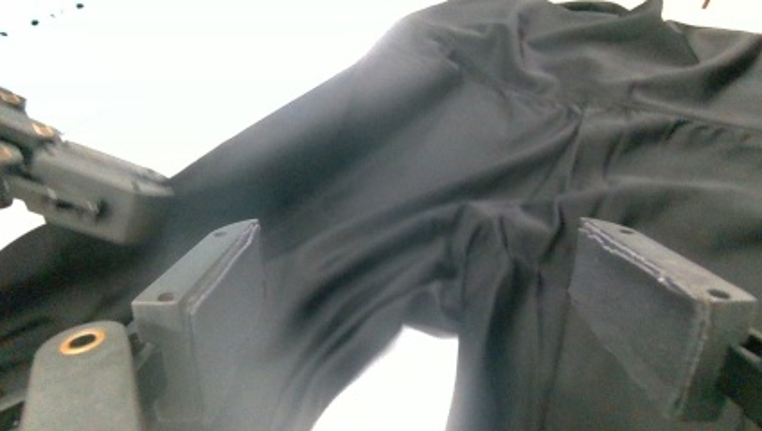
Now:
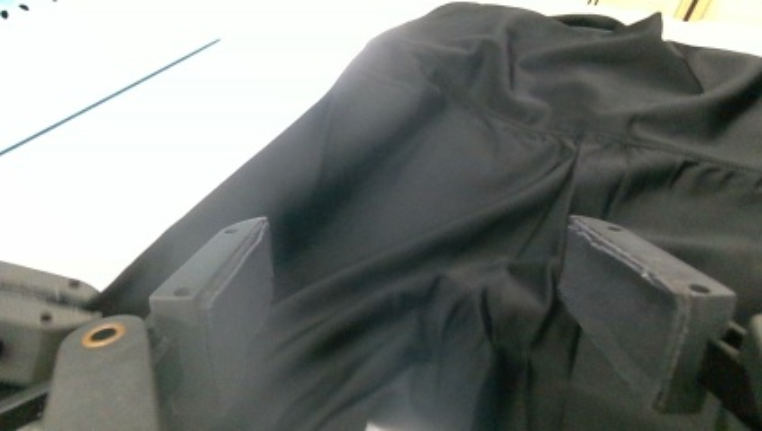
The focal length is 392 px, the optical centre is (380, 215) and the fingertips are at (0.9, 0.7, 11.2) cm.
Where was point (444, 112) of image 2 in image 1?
[462, 85]
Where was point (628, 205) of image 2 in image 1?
[627, 157]
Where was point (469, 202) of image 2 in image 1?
[485, 156]
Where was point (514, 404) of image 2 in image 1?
[526, 308]
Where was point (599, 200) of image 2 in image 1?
[601, 153]
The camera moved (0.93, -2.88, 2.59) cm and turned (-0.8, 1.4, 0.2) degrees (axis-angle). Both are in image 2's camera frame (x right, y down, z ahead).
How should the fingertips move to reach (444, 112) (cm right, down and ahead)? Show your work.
Same point in image 1: (462, 85)
Lens distortion: small
Corrected for the turn = (462, 85) rotated by (0.8, -1.4, -0.2) degrees = (452, 79)
Disparity in y = 79 - 112 = -33 px
Pixels from centre = 79 - 215 = -136 px
Depth = (focal length · move down - pixels from centre · move ahead) / disparity = (392 · (-2.88) - (-136) · 2.59) / (-33) = (-1128.96 - (-352.24)) / (-33) = -776.72 / (-33) = 23.5 cm
Right of the camera = (x - centre x) · depth / focal length = (444 - 380) · 23.5 / 392 = 3.8 cm
Down from the camera = (y - centre y) · depth / focal length = (112 - 215) · 23.5 / 392 = -6.2 cm
Offset = (right, down, depth) - fingertips = (3.8, -6.2, 23.5) - (0.9, 0.7, 11.2) = (2.9, -6.9, 12.3) cm
Between the fingers? no
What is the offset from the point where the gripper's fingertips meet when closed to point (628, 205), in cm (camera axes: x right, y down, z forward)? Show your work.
Same point in image 1: (627, 157)
Lens distortion: small
Corrected for the turn = (627, 157) rotated by (0.8, -1.4, -0.2) degrees = (614, 151)
Disparity in y = 151 - 205 = -54 px
Pixels from centre = 151 - 215 = -64 px
Depth = (focal length · move down - pixels from centre · move ahead) / disparity = (392 · (-2.88) - (-64) · 2.59) / (-54) = (-1128.96 - (-165.76)) / (-54) = -963.2 / (-54) = 17.8 cm
Right of the camera = (x - centre x) · depth / focal length = (628 - 380) · 17.8 / 392 = 11.3 cm
Down from the camera = (y - centre y) · depth / focal length = (205 - 215) · 17.8 / 392 = -0.5 cm
Offset = (right, down, depth) - fingertips = (11.3, -0.5, 17.8) - (0.9, 0.7, 11.2) = (10.4, -1.2, 6.6) cm
Between the fingers? no
